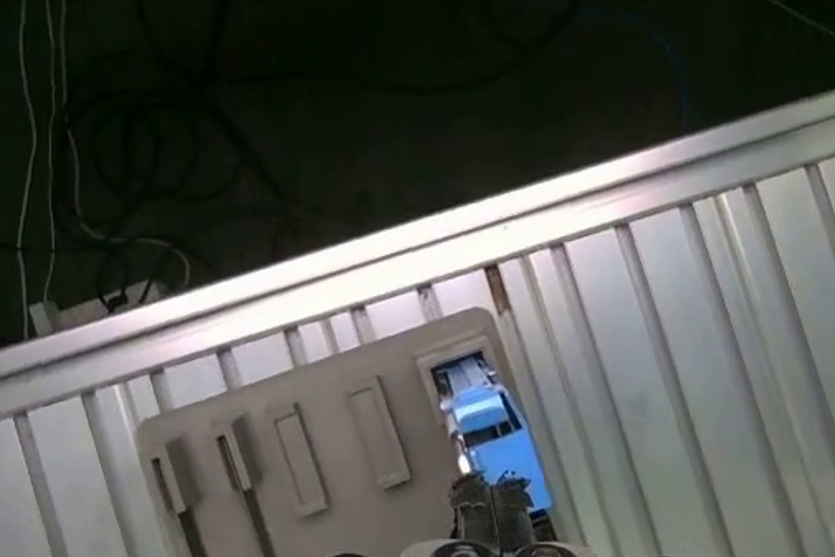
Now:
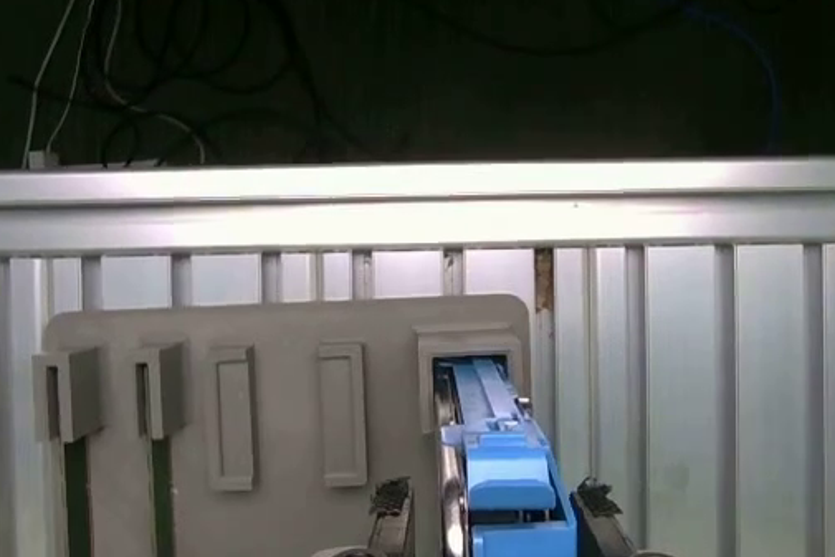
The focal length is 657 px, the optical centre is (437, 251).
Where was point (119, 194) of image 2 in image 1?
[161, 319]
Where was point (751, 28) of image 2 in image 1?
[637, 14]
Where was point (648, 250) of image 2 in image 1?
[567, 244]
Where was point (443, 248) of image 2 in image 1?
[416, 288]
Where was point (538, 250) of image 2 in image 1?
[486, 268]
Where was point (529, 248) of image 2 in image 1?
[480, 269]
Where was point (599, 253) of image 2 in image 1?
[532, 257]
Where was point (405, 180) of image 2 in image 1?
[374, 246]
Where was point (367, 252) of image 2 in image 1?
[361, 307]
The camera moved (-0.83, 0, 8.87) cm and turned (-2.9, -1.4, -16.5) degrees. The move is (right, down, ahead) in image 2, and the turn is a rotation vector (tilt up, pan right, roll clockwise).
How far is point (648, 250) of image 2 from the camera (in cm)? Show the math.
Match in image 1: (567, 244)
Lens distortion: small
Without the rotation = (567, 244) rotated by (2.9, 1.4, 16.5) degrees = (585, 251)
Disparity in x = 585 - 648 = -63 px
Pixels from centre = 585 - 437 = 148 px
Depth = (focal length * move right - pixels from centre * move ahead) / disparity = (657 * (-0.83) - 148 * 8.87) / (-63) = (-545.31 - 1312.76) / (-63) = -1858.07 / (-63) = 29.5 cm
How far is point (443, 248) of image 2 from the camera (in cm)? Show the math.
Match in image 1: (416, 288)
Lens distortion: small
Without the rotation = (416, 288) rotated by (2.9, 1.4, 16.5) degrees = (427, 250)
Disparity in x = 427 - 443 = -16 px
Pixels from centre = 427 - 437 = -10 px
Depth = (focal length * move right - pixels from centre * move ahead) / disparity = (657 * (-0.83) - (-10) * 8.87) / (-16) = (-545.31 - (-88.7)) / (-16) = -456.61 / (-16) = 28.5 cm
